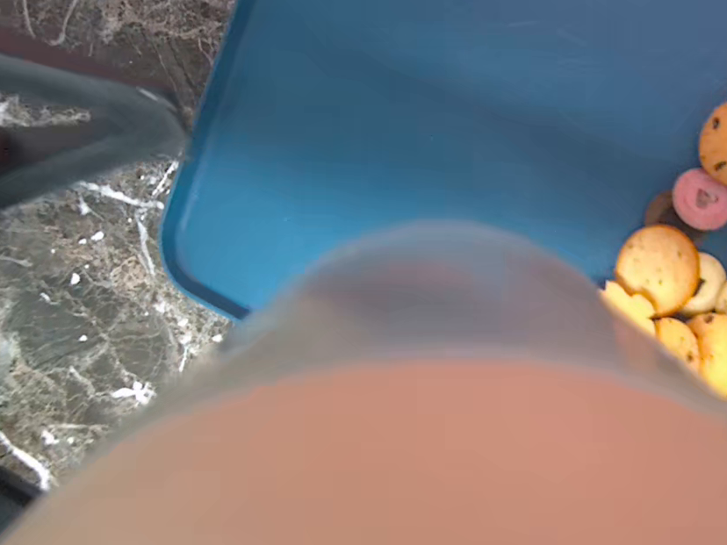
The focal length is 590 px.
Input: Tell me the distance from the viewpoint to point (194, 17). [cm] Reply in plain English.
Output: From where the picture was taken, point (194, 17) is about 40.1 cm away.
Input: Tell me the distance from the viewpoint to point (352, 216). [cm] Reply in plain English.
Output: From where the picture was taken, point (352, 216) is about 34.9 cm away.
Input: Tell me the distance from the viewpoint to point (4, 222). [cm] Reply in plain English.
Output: From where the picture was taken, point (4, 222) is about 43.1 cm away.
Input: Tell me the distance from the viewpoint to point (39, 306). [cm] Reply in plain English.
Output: From where the picture was taken, point (39, 306) is about 41.5 cm away.
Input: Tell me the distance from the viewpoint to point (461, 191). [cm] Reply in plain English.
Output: From where the picture was taken, point (461, 191) is about 33.1 cm away.
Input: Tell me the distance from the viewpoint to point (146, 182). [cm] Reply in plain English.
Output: From where the picture was taken, point (146, 182) is about 40.0 cm away.
